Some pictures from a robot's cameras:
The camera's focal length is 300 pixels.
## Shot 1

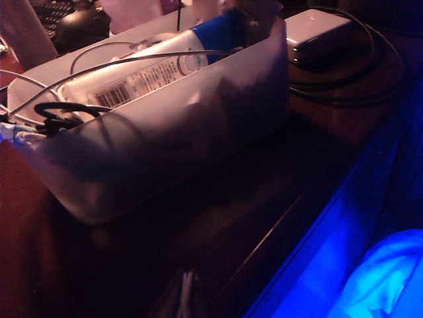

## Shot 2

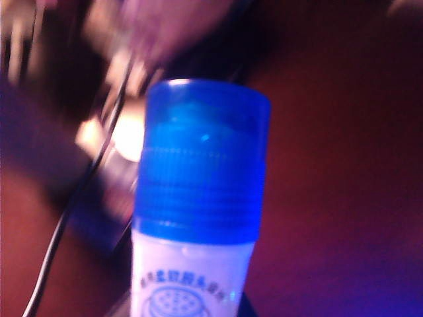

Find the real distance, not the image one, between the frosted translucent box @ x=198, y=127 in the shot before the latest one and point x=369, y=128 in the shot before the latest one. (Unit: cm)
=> 14.8
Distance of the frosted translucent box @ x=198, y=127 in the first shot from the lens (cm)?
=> 23.1
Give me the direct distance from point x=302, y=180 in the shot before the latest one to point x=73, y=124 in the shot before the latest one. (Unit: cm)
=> 16.7
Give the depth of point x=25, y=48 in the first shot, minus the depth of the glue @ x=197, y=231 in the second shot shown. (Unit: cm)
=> 42.3
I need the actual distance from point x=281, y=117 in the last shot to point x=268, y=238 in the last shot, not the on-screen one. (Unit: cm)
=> 11.9
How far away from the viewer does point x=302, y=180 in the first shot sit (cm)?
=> 23.2
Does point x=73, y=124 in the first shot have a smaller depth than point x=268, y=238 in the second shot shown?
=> Yes
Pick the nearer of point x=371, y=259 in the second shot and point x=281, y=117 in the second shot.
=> point x=371, y=259 in the second shot
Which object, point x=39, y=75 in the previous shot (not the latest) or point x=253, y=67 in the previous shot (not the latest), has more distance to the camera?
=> point x=39, y=75 in the previous shot (not the latest)
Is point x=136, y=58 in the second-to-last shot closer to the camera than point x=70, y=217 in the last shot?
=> Yes
